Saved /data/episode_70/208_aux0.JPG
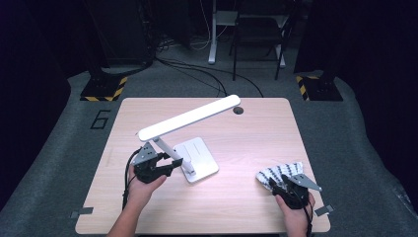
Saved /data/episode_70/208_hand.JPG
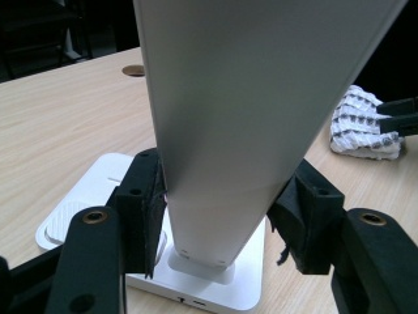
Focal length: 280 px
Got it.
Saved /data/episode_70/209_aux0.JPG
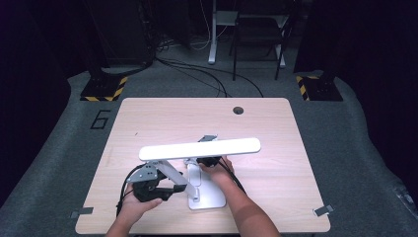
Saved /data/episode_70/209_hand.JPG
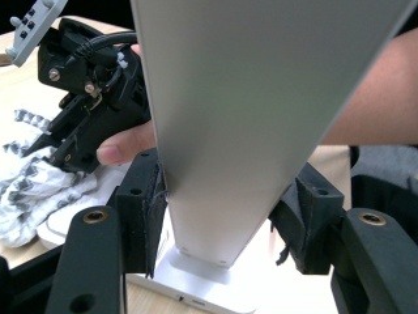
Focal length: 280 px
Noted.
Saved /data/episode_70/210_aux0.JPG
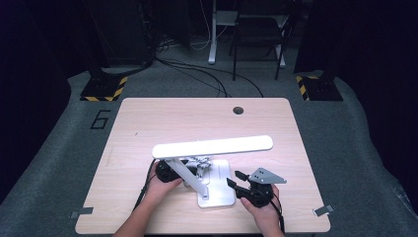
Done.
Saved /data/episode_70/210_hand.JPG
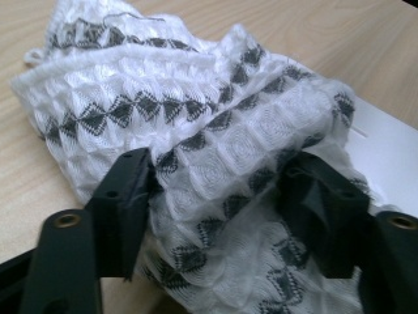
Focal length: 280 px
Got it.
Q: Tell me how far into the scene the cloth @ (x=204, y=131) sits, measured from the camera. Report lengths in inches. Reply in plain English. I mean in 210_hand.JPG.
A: 3.4 inches.
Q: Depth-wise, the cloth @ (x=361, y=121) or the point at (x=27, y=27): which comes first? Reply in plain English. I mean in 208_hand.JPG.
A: Going with the cloth @ (x=361, y=121).
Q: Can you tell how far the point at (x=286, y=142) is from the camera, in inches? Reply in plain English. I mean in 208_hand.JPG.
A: 2.5 inches, roughly.
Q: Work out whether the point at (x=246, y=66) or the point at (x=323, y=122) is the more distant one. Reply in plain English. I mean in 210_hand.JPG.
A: The point at (x=246, y=66) sits farther back.
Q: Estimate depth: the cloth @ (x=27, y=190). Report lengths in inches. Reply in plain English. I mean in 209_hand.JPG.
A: Depth: 7.8 inches.
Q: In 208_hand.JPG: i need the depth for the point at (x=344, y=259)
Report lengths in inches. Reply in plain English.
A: The camera is 3.0 inches from the point at (x=344, y=259).
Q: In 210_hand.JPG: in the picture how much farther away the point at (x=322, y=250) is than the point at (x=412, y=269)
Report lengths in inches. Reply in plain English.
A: My estimate is 0.9 inches.
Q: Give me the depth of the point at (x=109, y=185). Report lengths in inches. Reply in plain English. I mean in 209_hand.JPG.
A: I'd say 9.7 inches.
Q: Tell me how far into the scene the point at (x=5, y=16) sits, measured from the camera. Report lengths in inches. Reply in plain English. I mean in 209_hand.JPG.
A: 51.6 inches, roughly.
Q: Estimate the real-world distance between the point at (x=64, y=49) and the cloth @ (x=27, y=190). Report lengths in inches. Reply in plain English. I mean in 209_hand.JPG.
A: Roughly 4.1 inches.
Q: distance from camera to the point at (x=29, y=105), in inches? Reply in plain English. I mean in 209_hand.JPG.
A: The camera is 13.5 inches from the point at (x=29, y=105).
